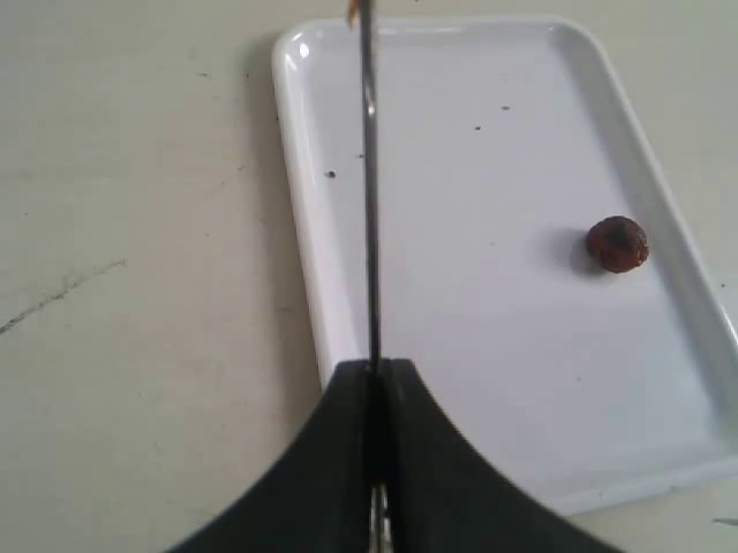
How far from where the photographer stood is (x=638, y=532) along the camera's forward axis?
0.231 metres

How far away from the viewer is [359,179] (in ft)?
0.921

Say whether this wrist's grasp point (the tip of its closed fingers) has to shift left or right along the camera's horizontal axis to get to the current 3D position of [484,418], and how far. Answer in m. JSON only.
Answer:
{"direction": "right", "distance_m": 0.048}

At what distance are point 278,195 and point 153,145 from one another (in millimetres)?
64

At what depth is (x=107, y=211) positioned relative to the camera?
25.4cm

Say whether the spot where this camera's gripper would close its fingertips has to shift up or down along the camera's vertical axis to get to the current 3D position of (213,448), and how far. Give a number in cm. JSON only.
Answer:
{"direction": "down", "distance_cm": 4.4}

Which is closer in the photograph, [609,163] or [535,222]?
[535,222]

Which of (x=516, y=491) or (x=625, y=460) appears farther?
(x=625, y=460)

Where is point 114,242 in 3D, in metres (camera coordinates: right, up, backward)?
(-0.109, 0.004, -0.248)

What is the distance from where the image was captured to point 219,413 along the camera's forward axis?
225 millimetres

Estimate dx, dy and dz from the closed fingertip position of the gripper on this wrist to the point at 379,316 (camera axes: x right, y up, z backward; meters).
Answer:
(0.004, 0.003, -0.130)

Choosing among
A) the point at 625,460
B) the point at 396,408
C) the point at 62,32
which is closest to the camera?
the point at 396,408

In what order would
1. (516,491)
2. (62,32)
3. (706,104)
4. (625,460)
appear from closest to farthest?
(516,491) → (625,460) → (62,32) → (706,104)

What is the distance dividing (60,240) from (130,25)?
0.127 metres

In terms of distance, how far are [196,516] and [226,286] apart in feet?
0.296

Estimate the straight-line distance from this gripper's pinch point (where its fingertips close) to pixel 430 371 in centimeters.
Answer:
12.9

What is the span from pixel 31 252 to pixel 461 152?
20.6 centimetres

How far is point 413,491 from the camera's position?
0.071m

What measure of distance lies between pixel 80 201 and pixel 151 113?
57 millimetres

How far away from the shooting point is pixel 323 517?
0.212 ft

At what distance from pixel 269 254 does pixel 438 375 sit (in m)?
0.092

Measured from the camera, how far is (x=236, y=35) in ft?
1.018

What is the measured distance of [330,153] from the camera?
11.20 inches

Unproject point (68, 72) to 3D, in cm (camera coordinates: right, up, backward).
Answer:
(-14.7, 8.8, -28.3)

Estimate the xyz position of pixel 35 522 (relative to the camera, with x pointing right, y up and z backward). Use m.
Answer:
(-0.115, -0.095, -0.199)

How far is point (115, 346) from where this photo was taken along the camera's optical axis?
22.9 cm
